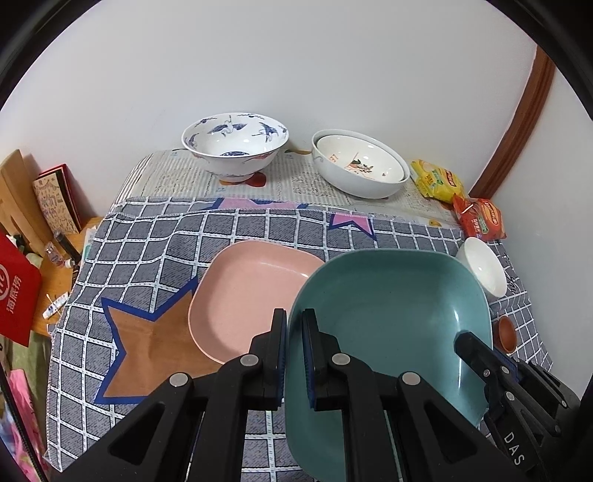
Query: The teal plate @ <390, 319>: more than 0.3 meters from the lens or not?
Result: No.
Query: Could you estimate how far the pink plate @ <252, 292> is from the camera in m? Leave out the unit.
Result: 0.256
Query: How much distance separates the camera from the point at <259, 185> in m? Leave out the unit.
Result: 0.377
Query: Please give distance of the teal plate @ <390, 319> from the pink plate @ <252, 292>. (Unit: m) Leave out the unit.
Result: 0.162
Query: i need the depth for the point at <476, 302>
(Unit: m) Leave out the unit.
Result: 0.120
Query: Depth estimate for the point at <145, 146>, please. (Unit: m) Leave out the unit.
Result: 0.393
Query: Say which is more distant from the camera: the point at <469, 167> or the point at <155, 110>.
Result: point at <469, 167>
Query: distance from the point at <145, 146> to the point at <155, 110> in m? Leave out the unit.
Result: 0.092
